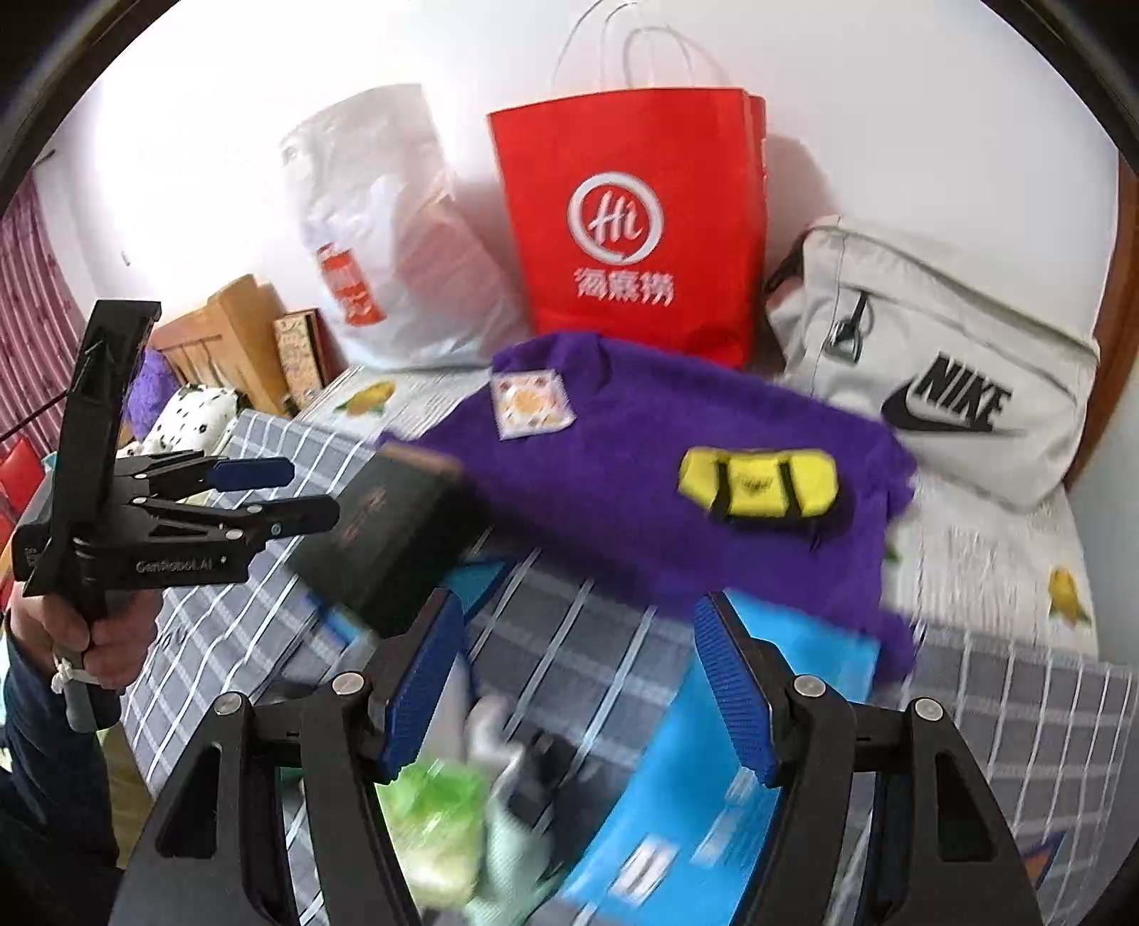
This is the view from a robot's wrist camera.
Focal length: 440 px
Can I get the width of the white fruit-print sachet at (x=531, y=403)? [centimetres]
Something like 6.7 cm.

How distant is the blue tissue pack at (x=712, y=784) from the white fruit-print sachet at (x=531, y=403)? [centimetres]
It comes to 32.0 cm.

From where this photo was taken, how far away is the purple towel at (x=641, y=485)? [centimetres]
Somewhere near 31.7 cm.

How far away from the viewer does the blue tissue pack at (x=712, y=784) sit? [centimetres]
It's 13.6 cm away.

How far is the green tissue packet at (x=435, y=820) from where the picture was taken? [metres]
Maybe 0.141 m.

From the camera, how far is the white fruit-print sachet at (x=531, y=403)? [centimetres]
The camera is 37.8 cm from the white fruit-print sachet at (x=531, y=403).

